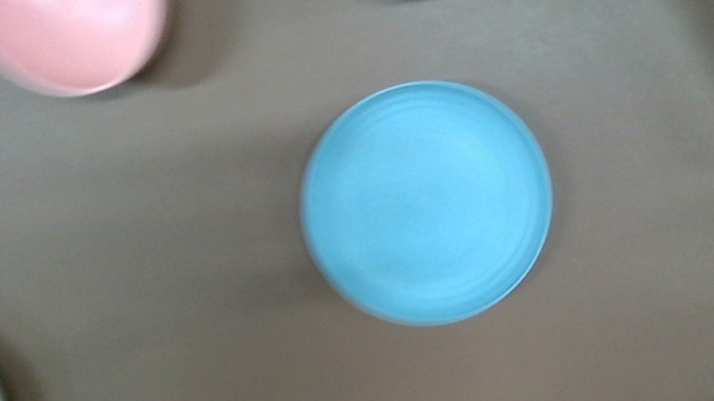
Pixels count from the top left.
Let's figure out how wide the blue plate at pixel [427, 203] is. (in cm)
21.1 centimetres.
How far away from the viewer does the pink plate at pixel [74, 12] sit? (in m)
0.389 metres.
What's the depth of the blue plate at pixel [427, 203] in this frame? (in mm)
444 millimetres.
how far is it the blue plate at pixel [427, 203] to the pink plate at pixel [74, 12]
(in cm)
30.7 centimetres.
